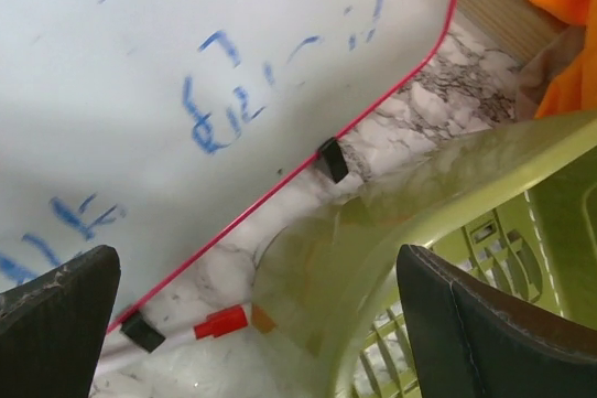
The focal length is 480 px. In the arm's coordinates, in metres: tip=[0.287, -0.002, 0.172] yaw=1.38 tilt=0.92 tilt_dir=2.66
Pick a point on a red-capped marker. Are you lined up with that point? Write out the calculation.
Red-capped marker: at (191, 327)
Going straight down, the gripper lands at: (192, 230)
Error right in the picture ≈ 0.009 m
Error up in the picture ≈ -0.068 m
Picture right, in the arm's axes = (cos(yaw), sin(yaw)) = (cos(1.38), sin(1.38)) = (0.190, 0.982)
Picture up, in the arm's axes = (-sin(yaw), cos(yaw)) = (-0.982, 0.190)
Move = error right × picture right + error up × picture up = 0.009 × (0.190, 0.982) + (-0.068) × (-0.982, 0.190) = (0.068, -0.004) m
Target = tip + move = (0.287, -0.002) + (0.068, -0.004) = (0.355, -0.006) m
Distance to move = √(0.068² + (-0.004)²) = 0.068 m
Lined up (within 0.02 m)? 0.068 ≥ 0.02, so no
